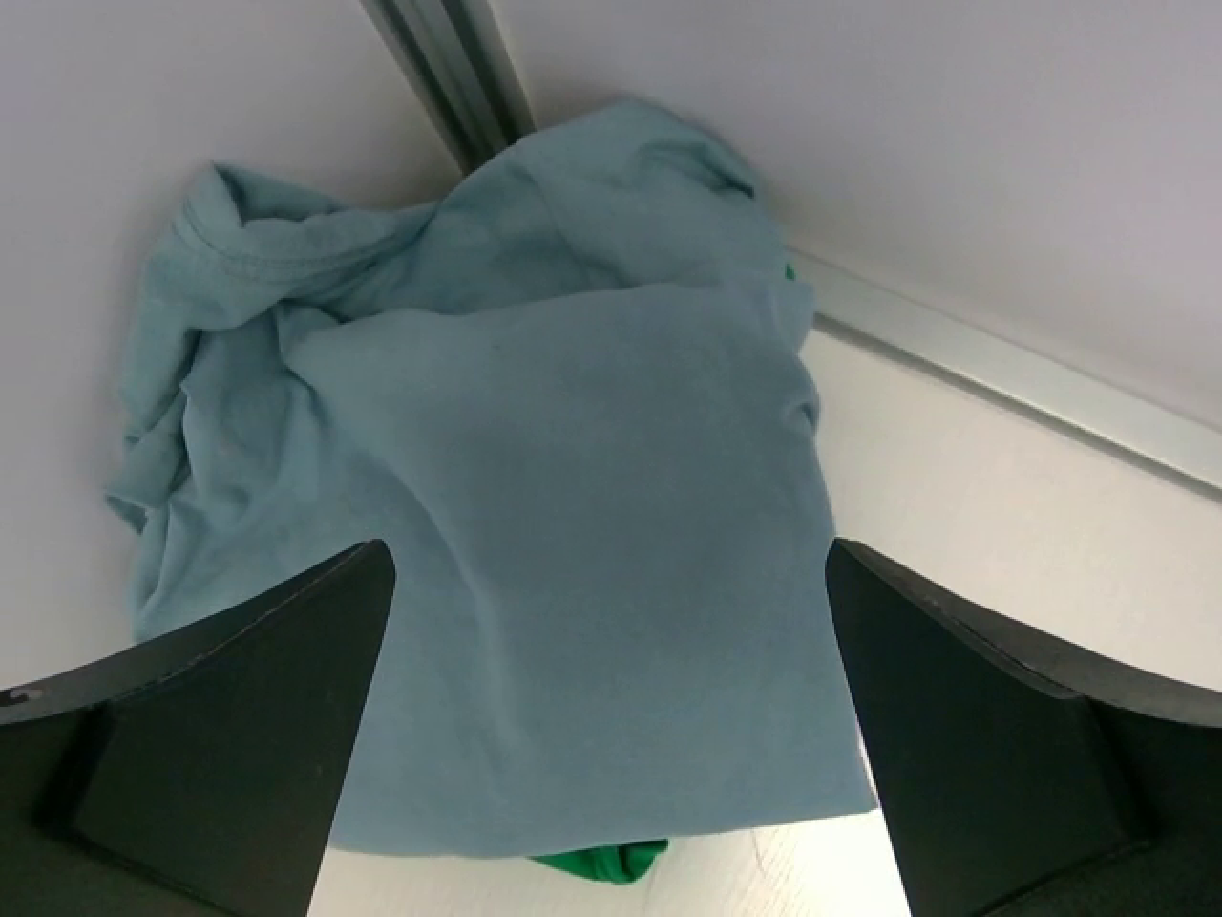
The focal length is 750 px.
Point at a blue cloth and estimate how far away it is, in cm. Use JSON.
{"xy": [531, 381], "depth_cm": 21.7}
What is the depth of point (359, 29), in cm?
25.9
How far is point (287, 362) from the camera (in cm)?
24.4
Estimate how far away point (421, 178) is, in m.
0.331
